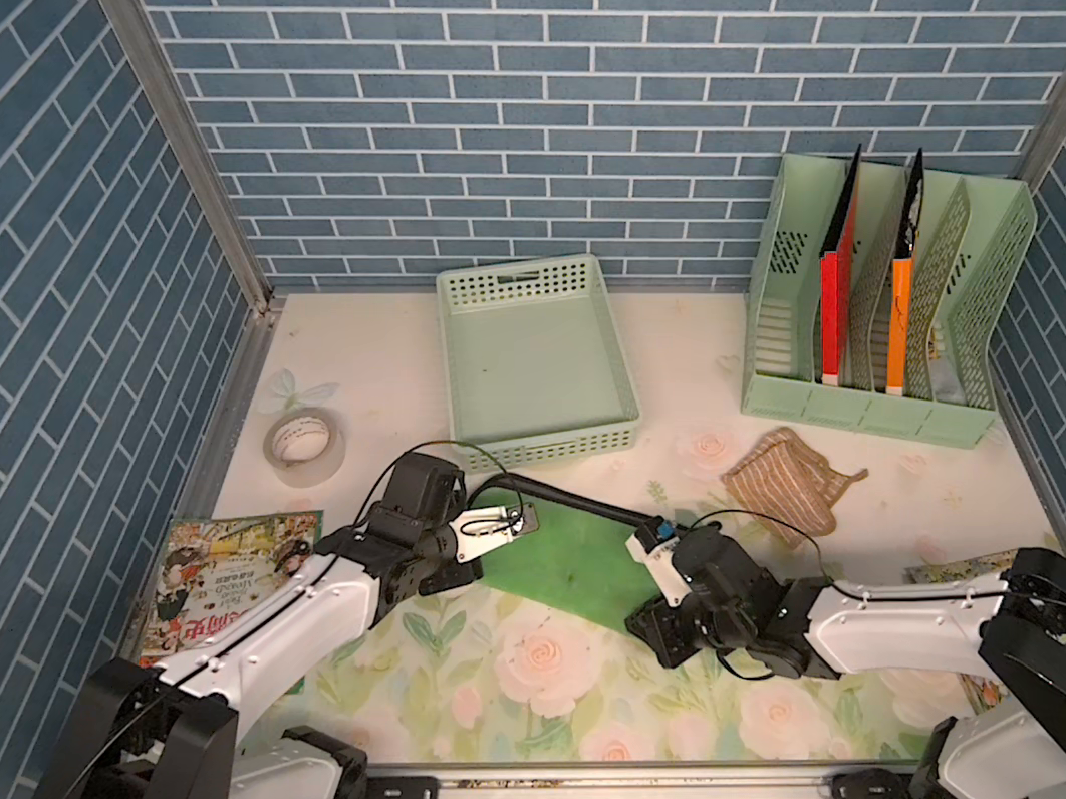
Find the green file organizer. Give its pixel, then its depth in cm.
(892, 285), 86.7 cm
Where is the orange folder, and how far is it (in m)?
(903, 261), 0.847 m
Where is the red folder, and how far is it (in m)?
(834, 275), 0.888 m
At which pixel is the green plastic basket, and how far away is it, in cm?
(535, 371), 112.7 cm
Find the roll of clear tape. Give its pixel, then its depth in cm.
(306, 448), 103.0 cm
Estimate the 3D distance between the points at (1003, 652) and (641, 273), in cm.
86.2
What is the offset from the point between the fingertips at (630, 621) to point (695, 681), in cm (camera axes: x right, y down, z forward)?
7.1, 5.5, -3.5
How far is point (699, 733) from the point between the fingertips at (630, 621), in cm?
13.7
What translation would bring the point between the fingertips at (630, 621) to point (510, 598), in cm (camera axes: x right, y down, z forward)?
-14.4, -2.0, 2.1
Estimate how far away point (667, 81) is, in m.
0.98
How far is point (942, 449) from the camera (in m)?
1.05
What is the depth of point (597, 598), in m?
0.89
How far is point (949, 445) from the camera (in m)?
1.04
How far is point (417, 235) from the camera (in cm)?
118.5
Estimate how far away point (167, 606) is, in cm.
88.0
